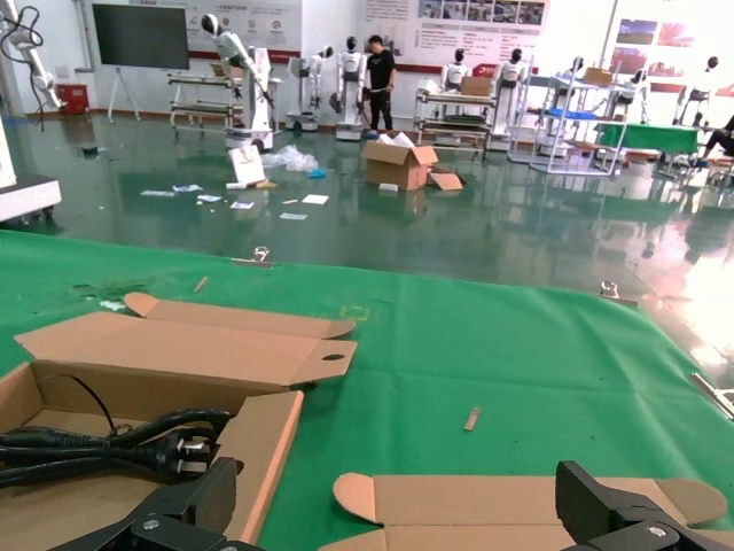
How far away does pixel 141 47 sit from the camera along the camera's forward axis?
5.377 metres

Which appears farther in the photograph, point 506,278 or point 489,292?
point 506,278

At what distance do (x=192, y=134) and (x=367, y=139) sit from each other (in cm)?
214.2

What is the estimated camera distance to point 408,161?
13.401ft

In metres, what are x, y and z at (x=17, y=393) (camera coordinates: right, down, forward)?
(-0.303, 0.099, 0.382)

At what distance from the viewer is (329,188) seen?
13.306 ft

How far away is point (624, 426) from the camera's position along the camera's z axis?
0.445m

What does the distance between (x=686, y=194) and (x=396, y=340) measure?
5.154m

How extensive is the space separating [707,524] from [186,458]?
404mm

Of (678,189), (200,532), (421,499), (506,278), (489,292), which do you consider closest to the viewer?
(200,532)

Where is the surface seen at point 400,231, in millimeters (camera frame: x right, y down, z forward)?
(228, -342, 3273)

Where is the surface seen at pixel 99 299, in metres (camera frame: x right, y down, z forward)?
(-0.369, 0.028, 0.609)

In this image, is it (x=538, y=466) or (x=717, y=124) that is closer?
(x=538, y=466)

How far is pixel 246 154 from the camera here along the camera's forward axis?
390.7 centimetres

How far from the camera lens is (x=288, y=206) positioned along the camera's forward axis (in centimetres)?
359.5

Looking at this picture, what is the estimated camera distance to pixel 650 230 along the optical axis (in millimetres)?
3549

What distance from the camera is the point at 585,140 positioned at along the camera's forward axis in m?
4.788

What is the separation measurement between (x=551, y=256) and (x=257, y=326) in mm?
2789

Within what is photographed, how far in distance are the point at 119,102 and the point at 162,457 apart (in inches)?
263.22

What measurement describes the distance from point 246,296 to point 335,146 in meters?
5.015

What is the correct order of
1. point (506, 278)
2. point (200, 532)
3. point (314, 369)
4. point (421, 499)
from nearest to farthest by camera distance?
point (200, 532)
point (421, 499)
point (314, 369)
point (506, 278)

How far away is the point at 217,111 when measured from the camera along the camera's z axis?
540.5cm

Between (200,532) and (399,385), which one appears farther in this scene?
(399,385)
